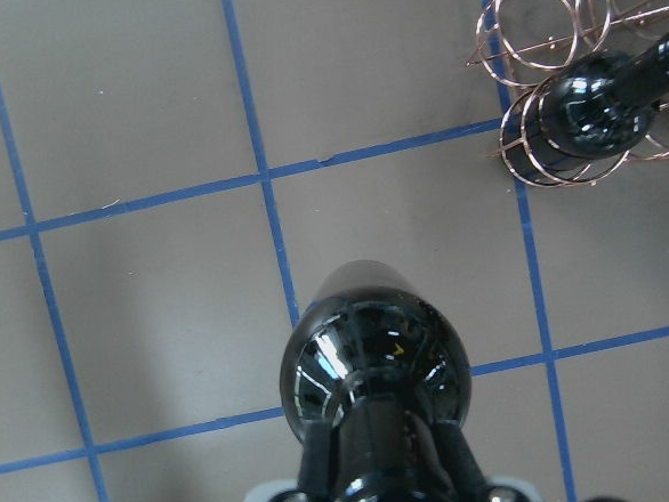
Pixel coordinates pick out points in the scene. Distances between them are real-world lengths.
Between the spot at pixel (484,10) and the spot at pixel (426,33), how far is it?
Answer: 5.8 centimetres
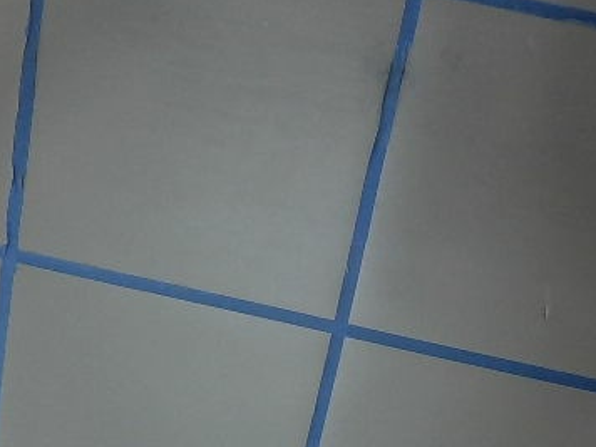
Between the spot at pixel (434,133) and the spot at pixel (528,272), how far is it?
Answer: 11.6 centimetres
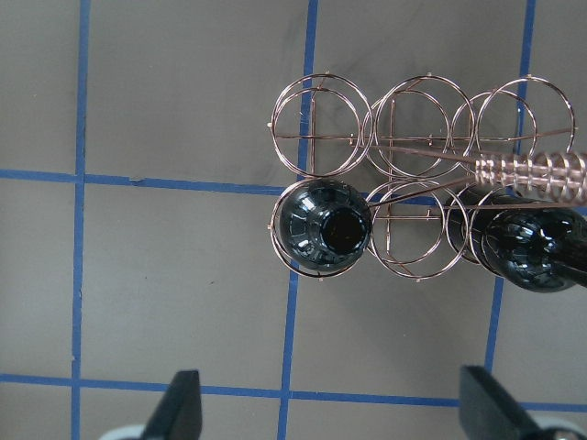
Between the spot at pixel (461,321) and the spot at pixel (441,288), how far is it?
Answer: 4.7 centimetres
